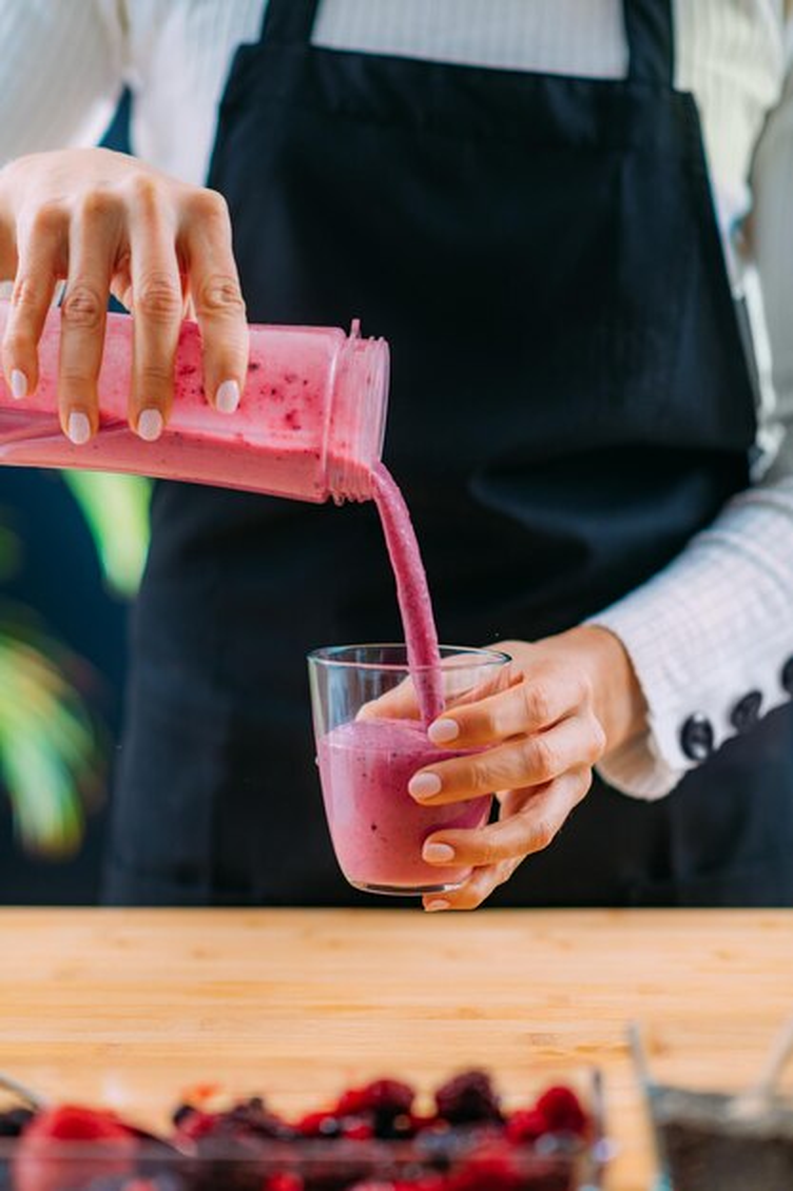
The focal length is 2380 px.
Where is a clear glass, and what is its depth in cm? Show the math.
Position in the image: (388, 763)
Edges: (383, 645), (394, 893)
Apparent size = sqrt((394 - 383)^2 + (893 - 645)^2) = 248 px
Physical size: about 9.3 cm
Distance from the camera = focal length * physical size / apparent size = 2380 * 9.3 / 248 = 89.2 cm
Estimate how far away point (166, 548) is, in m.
1.20
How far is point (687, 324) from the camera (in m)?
1.18
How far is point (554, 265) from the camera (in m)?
1.16
